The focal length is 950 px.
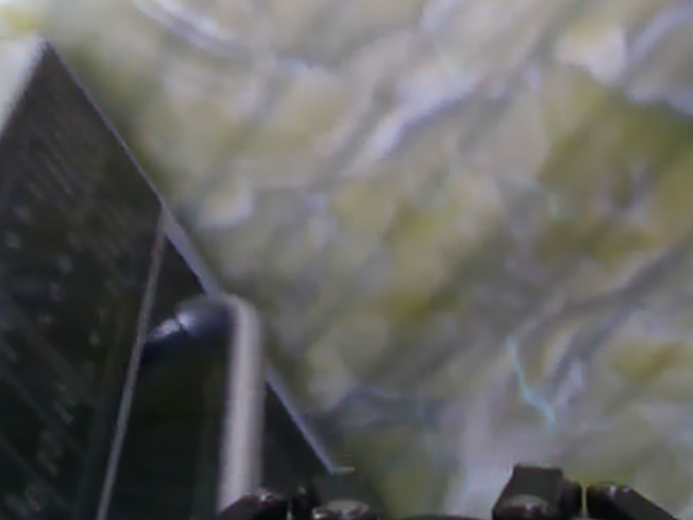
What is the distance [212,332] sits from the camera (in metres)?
0.338

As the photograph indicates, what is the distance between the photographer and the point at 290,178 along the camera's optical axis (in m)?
0.405

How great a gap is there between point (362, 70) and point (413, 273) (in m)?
0.104

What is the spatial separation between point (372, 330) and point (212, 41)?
0.525ft

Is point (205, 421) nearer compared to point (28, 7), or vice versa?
point (205, 421)

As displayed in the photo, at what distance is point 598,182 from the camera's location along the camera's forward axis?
0.415m

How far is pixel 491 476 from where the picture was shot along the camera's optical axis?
521mm

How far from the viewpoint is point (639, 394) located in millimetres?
493

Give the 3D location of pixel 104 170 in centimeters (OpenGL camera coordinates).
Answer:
(-8.2, 3.1, -33.9)

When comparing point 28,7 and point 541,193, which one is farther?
point 541,193

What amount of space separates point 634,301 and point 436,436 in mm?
126

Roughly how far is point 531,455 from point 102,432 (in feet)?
0.979

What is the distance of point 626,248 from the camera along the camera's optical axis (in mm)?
437

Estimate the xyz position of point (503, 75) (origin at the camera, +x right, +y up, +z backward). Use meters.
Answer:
(0.064, 0.075, -0.383)

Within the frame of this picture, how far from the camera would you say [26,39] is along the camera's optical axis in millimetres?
342

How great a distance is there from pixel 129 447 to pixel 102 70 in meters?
0.156

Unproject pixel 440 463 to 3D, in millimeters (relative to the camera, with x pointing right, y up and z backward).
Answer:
(50, -109, -513)

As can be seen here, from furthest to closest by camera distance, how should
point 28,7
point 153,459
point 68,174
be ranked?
1. point 28,7
2. point 68,174
3. point 153,459

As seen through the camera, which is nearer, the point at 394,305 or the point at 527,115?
the point at 527,115

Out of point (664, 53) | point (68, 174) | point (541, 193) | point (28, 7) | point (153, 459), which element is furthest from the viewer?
point (541, 193)

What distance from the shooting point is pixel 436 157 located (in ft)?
1.325

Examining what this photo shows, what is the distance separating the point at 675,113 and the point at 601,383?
15.7 centimetres

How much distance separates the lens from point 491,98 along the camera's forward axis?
388mm
